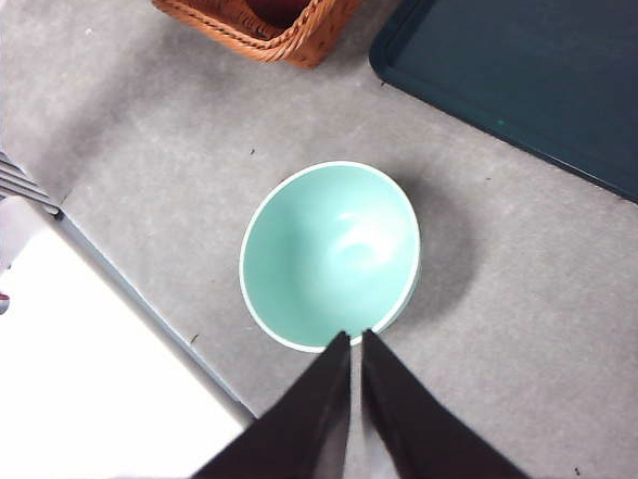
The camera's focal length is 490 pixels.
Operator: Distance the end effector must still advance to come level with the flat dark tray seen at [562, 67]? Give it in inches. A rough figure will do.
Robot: About 10 in.
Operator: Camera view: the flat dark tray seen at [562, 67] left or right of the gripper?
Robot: Right.
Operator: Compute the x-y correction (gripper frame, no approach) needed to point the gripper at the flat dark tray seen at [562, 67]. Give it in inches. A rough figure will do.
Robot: Right by 6 in, up by 2 in.
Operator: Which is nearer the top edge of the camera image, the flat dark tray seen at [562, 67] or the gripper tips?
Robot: The flat dark tray seen at [562, 67].
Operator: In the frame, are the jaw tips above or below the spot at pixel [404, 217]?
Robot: Below.
